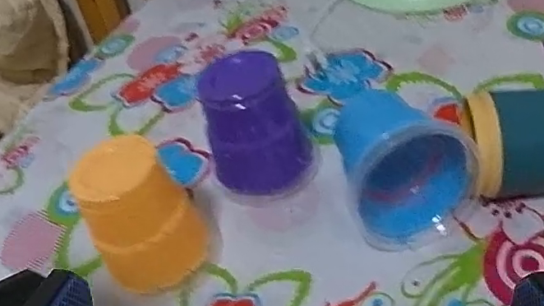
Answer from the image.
To fit around the purple cup at [260, 145], the fingers should spread 57 mm.
In the real world, the longest dimension of the orange cup at [146, 227] is about 89 mm.
In real life, the purple cup at [260, 145] is about 93 mm long.
